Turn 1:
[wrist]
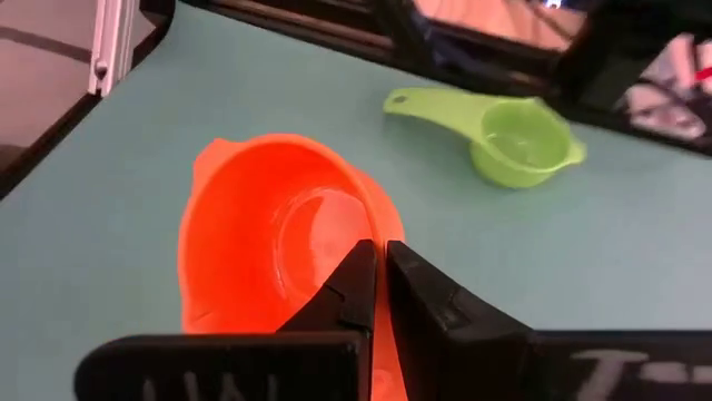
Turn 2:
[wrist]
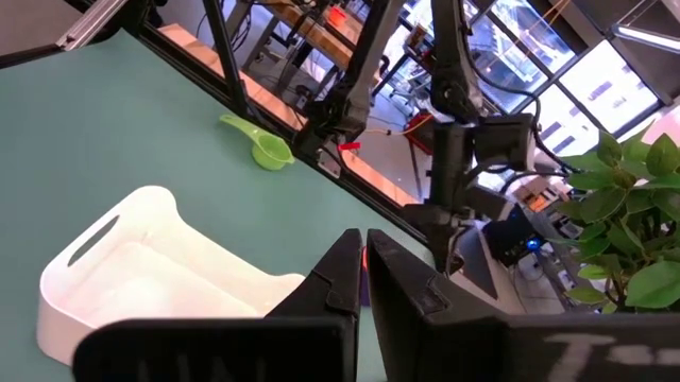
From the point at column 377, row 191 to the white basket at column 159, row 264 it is nineteen inches.
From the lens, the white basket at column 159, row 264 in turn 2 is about fourteen inches away.
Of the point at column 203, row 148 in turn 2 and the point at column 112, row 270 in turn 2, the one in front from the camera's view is the point at column 112, row 270 in turn 2.
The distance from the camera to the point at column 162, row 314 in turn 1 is eight inches.
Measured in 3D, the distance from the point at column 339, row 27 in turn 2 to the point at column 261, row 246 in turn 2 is fifty-eight inches.
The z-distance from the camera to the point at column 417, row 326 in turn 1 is three inches.
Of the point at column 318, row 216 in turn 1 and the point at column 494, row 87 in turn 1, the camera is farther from the point at column 494, row 87 in turn 1.
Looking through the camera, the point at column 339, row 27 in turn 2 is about sixty-five inches away.
